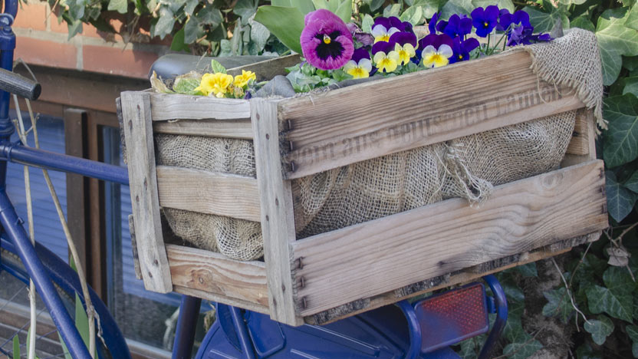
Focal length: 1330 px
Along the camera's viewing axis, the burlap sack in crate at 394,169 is 1.41 m out.
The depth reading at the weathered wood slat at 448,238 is 1.44 m.
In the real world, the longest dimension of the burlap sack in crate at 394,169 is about 0.49 m.
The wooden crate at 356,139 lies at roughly 1.38 m from the camera.
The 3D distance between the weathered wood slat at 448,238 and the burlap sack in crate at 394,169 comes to 0.10 m.
